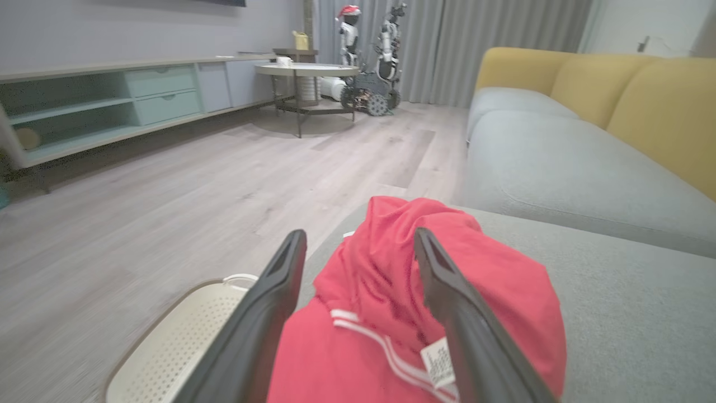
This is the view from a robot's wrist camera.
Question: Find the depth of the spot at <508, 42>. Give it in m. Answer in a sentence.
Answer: The distance from the camera to the spot at <508, 42> is 2.914 metres.

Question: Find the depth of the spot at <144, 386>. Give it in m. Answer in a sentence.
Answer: The distance from the camera to the spot at <144, 386> is 0.474 metres.

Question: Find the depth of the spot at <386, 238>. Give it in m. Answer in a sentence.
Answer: The distance from the camera to the spot at <386, 238> is 0.244 metres.

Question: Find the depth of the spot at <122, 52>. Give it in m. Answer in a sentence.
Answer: The distance from the camera to the spot at <122, 52> is 1.560 metres.

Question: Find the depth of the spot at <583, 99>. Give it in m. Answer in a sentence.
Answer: The distance from the camera to the spot at <583, 99> is 1.578 metres.

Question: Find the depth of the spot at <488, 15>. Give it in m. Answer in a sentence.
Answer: The distance from the camera to the spot at <488, 15> is 2.869 metres.

